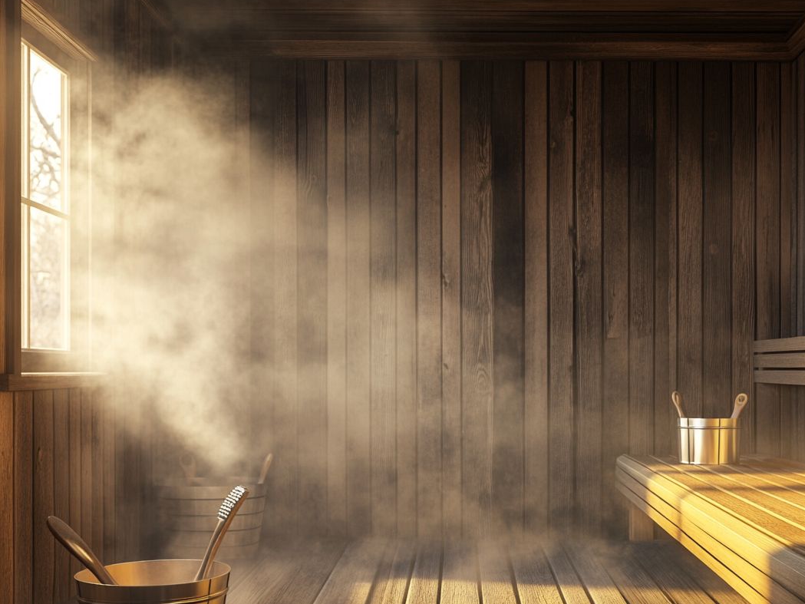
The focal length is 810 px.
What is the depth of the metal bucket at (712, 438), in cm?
264.3
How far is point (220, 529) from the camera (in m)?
1.768
